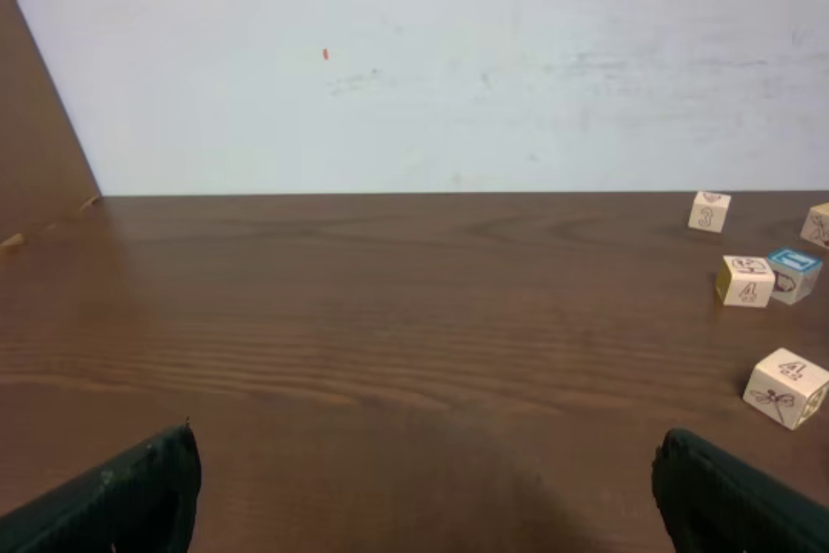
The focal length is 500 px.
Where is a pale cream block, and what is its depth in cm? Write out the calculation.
Position in the image: (708, 214)
Edges: (704, 229), (713, 193)
Size in pixels = √((713 - 704)² + (229 - 193)²) = 37 px
Physical size ≈ 3.5 cm
Distance = focal length · physical size / size in pixels = 500 · 3.5 / 37 = 47.3 cm
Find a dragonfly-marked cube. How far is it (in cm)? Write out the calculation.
Position in the image: (789, 383)
Edges: (771, 416), (803, 358)
Size in pixels = √((803 - 771)² + (416 - 358)²) = 66 px
Physical size ≈ 3.9 cm
Distance = focal length · physical size / size in pixels = 500 · 3.9 / 66 = 29.5 cm
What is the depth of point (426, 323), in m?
0.40
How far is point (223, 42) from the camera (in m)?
0.55
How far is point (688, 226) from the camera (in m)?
0.51
